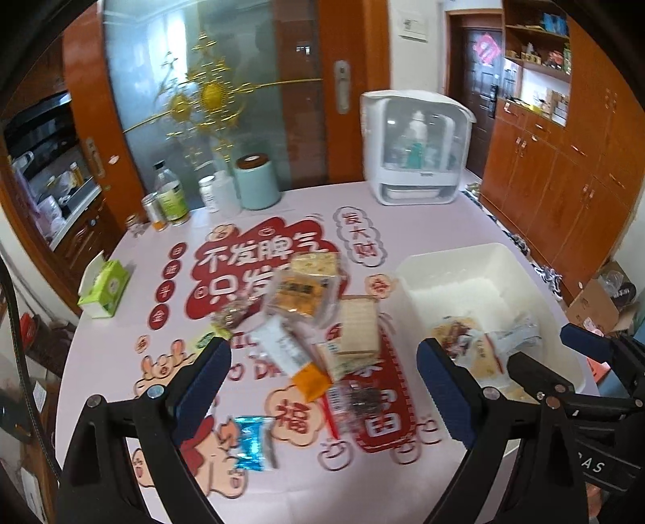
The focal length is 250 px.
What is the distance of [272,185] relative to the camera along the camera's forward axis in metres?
0.61

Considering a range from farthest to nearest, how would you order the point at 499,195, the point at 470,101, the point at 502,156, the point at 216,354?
the point at 470,101 → the point at 499,195 → the point at 502,156 → the point at 216,354

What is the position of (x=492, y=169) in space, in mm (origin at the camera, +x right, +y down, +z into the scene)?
(1504, -906, 1643)

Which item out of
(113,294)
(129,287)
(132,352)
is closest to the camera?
(132,352)

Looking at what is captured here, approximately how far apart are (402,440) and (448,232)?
46.7 cm

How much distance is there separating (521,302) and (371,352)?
29.6 centimetres

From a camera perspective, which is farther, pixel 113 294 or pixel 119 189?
pixel 119 189

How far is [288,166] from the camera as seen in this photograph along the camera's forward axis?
27.89 inches

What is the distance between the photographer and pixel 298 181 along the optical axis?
748mm

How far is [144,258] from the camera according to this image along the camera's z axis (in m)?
0.54

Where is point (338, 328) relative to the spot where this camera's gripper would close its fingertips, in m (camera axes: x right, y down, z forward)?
(0.028, 0.053, 0.254)

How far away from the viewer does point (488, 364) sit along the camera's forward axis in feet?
0.94

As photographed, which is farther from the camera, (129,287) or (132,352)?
(129,287)

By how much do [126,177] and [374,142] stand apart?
73.2 cm

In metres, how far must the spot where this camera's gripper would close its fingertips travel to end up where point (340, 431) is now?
0.23

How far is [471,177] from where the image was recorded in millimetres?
2327

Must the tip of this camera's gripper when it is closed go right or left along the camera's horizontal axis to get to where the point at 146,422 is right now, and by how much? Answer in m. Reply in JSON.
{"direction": "left", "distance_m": 0.053}

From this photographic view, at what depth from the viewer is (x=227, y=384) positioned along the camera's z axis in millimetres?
325

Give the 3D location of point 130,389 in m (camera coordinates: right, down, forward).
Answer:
(-0.333, 0.204, 0.304)

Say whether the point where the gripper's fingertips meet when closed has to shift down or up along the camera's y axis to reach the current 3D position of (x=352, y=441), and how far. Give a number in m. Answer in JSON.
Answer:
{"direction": "down", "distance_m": 0.182}

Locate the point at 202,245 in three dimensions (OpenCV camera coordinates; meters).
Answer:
(-0.287, -0.067, 0.555)

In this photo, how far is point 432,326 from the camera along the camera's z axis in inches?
14.22

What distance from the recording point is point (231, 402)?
0.30 meters

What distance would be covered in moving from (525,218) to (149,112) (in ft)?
7.55

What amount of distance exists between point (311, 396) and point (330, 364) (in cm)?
5.3

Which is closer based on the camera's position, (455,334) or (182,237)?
(455,334)

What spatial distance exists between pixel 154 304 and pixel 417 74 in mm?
881
